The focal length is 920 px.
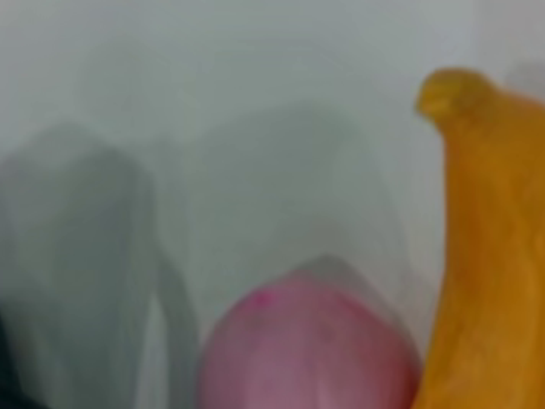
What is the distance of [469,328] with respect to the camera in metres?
0.257

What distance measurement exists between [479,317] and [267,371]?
0.208 ft

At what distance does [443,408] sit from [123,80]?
19.3 centimetres

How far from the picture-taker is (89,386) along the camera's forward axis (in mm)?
350

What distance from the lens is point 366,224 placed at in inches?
12.18

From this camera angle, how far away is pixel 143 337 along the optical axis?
0.343 meters

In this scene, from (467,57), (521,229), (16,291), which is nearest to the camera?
(521,229)

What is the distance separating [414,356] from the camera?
28.8 cm

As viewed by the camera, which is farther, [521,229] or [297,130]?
[297,130]

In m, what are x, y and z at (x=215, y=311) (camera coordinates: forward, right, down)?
(0.330, -0.021, 0.039)

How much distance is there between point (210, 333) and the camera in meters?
0.329

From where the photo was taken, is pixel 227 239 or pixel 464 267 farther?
pixel 227 239

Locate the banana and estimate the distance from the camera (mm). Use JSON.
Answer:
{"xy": [490, 385], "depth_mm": 251}

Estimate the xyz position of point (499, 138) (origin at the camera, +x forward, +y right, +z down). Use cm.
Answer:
(24.7, 5.9, -1.7)

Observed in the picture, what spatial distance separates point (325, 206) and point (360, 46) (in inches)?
2.24

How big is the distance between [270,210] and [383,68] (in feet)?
0.204

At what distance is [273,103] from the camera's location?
0.338 metres

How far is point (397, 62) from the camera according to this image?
1.043 ft
